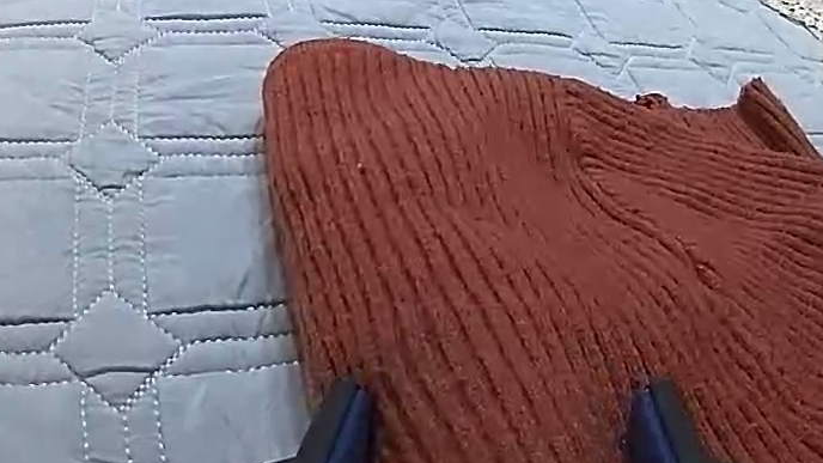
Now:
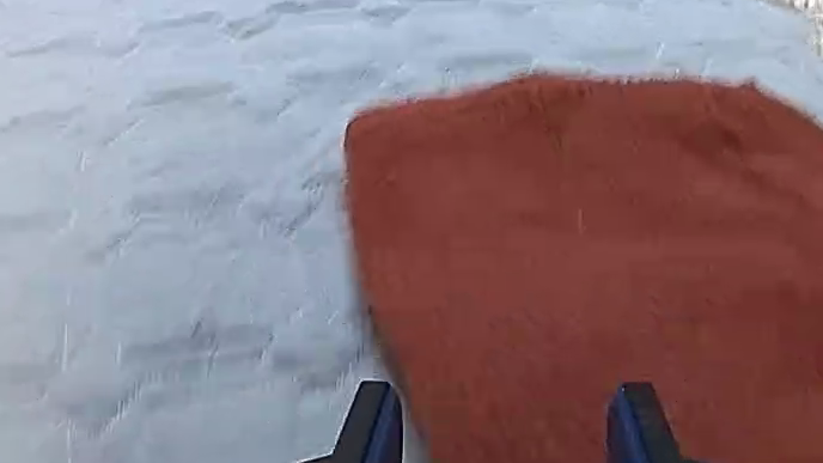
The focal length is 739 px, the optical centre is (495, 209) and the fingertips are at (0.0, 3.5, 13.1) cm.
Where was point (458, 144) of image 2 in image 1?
[506, 114]
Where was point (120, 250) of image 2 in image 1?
[136, 183]
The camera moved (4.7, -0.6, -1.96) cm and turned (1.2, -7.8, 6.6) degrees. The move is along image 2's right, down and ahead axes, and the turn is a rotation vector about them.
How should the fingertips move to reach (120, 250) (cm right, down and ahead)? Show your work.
Same point in image 1: (136, 183)
Lens distortion: too large to triangulate
Estimated depth ≈ 20.3 cm
Right of the camera ≈ -11.4 cm
Down from the camera ≈ 1.3 cm
Offset = (right, down, depth) − fingertips = (-11.4, 1.3, 20.3) − (0.0, 3.5, 13.1) = (-11.4, -2.2, 7.2) cm
Between the fingers? no
